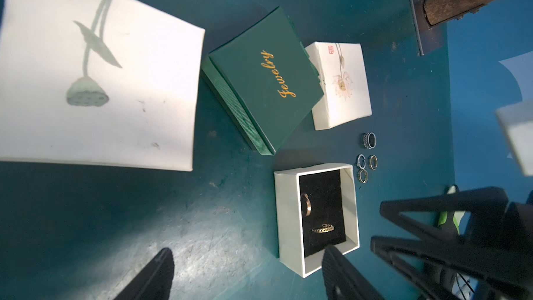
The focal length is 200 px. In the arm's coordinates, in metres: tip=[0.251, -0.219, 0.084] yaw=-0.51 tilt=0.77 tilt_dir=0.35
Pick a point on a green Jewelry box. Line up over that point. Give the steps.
Green Jewelry box: pixel (260, 73)
Spot straight below the gripper: (200, 209)
Error right in the picture ≈ 0.032 m
Error up in the picture ≈ 0.098 m
Picture right, in the arm's axes = (cos(yaw), sin(yaw)) = (cos(-0.51), sin(-0.51)) = (0.873, -0.488)
Picture up, in the arm's axes = (-sin(yaw), cos(yaw)) = (0.488, 0.873)
Move = error right × picture right + error up × picture up = 0.032 × (0.873, -0.488) + 0.098 × (0.488, 0.873) = (0.076, 0.070) m
New position = tip + move = (0.251, -0.219) + (0.076, 0.070) = (0.327, -0.149) m
Length of the move = √(0.076² + 0.070²) = 0.103 m
Lined up before the move (within 0.02 m)? 0.103 ≥ 0.02, so no
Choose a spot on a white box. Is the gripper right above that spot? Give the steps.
White box: pixel (344, 105)
Spot straight below the gripper: (200, 209)
Error right in the picture ≈ 0.154 m
Error up in the picture ≈ 0.091 m
Picture right, in the arm's axes = (cos(yaw), sin(yaw)) = (cos(-0.51), sin(-0.51)) = (0.873, -0.488)
Picture up, in the arm's axes = (-sin(yaw), cos(yaw)) = (0.488, 0.873)
Move = error right × picture right + error up × picture up = 0.154 × (0.873, -0.488) + 0.091 × (0.488, 0.873) = (0.179, 0.004) m
New position = tip + move = (0.251, -0.219) + (0.179, 0.004) = (0.430, -0.215) m
Length of the move = √(0.179² + 0.004²) = 0.179 m
Lined up (within 0.02 m)? 0.179 ≥ 0.02, so no
